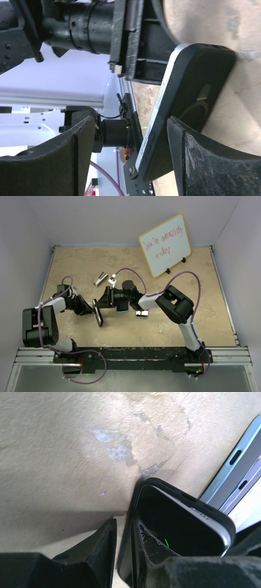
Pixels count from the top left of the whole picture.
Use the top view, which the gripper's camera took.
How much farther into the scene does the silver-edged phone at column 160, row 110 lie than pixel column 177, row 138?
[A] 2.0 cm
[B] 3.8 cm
B
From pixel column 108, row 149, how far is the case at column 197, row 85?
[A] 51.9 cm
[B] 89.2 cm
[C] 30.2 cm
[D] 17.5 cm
A
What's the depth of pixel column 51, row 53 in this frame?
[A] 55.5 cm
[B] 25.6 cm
A
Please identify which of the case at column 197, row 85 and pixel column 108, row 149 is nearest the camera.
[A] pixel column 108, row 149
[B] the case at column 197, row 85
B
